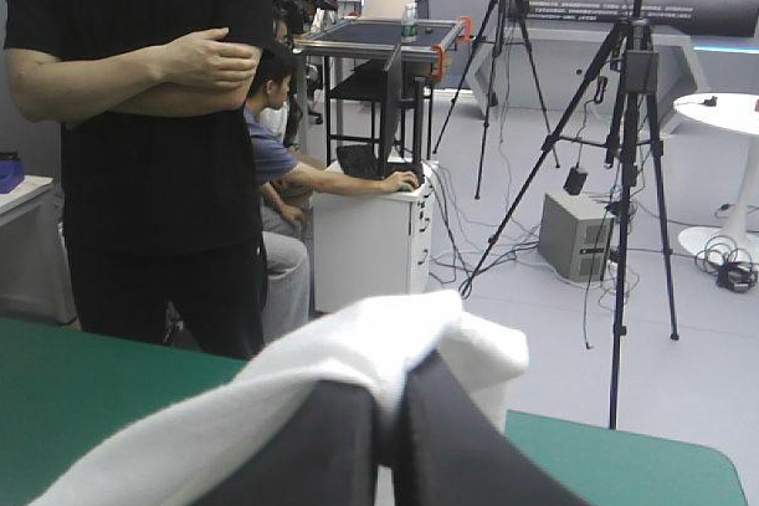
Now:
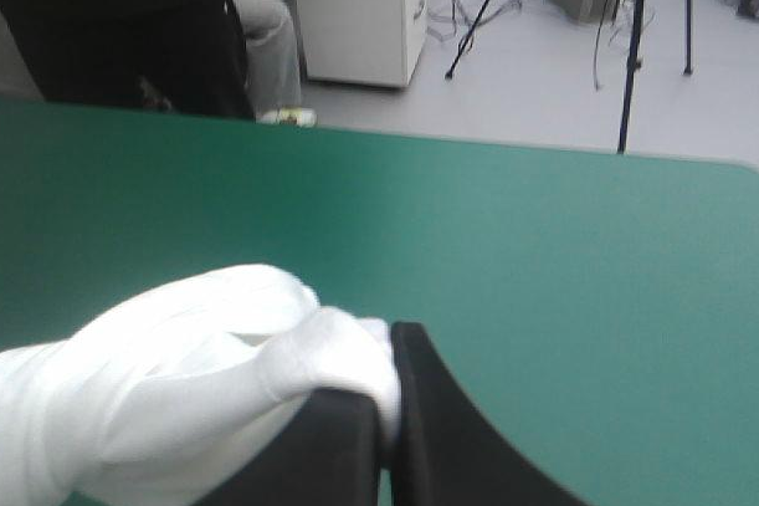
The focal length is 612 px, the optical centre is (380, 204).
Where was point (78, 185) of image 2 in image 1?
[109, 413]
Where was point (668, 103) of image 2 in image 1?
[657, 365]
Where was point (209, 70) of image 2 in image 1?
[234, 305]
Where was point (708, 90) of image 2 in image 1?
[694, 355]
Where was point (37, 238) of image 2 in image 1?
[65, 463]
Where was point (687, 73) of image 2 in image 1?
[674, 339]
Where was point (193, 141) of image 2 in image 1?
[217, 377]
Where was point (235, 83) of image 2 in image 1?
[254, 318]
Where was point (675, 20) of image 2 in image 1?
[658, 285]
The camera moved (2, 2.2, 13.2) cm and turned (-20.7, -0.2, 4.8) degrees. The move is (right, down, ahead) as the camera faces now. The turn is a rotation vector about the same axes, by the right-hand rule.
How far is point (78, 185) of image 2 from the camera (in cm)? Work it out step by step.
In image 1: (109, 413)
Lens distortion: small
Corrected for the turn = (109, 413) rotated by (20.7, 0.2, -4.8) degrees = (136, 205)
Shift in x = 136 − 78 = 58 px
Pixels from centre = 136 − 380 = -244 px
Depth = (focal length × move right − pixels from centre × move ahead) ÷ shift = (612 × 2 − (-244) × 13.2) ÷ 58 = (1224 − (-3220.8)) ÷ 58 = 4444.8 ÷ 58 = 76.6 cm
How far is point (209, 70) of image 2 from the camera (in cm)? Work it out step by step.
In image 1: (234, 305)
Lens distortion: small
Corrected for the turn = (234, 305) rotated by (20.7, 0.2, -4.8) degrees = (235, 94)
Shift in x = 235 − 209 = 26 px
Pixels from centre = 235 − 380 = -145 px
Depth = (focal length × move right − pixels from centre × move ahead) ÷ shift = (612 × 2 − (-145) × 13.2) ÷ 26 = (1224 − (-1914)) ÷ 26 = 3138 ÷ 26 = 120.7 cm
